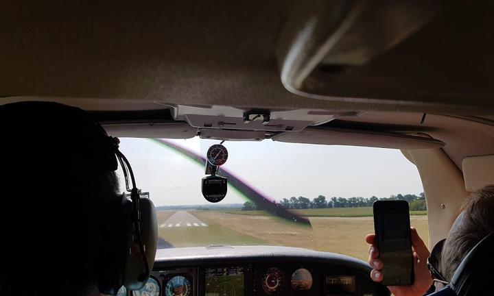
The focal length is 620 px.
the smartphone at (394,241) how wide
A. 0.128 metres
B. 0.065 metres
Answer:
B
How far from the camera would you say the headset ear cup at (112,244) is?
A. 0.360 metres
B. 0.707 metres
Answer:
B
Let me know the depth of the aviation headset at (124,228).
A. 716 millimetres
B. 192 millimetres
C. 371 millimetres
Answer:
A
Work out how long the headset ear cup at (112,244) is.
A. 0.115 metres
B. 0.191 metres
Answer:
A
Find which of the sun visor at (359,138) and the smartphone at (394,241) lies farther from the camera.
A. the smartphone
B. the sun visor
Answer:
B
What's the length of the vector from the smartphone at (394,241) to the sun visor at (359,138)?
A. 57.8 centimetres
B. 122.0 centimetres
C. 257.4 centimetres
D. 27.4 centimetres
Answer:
D
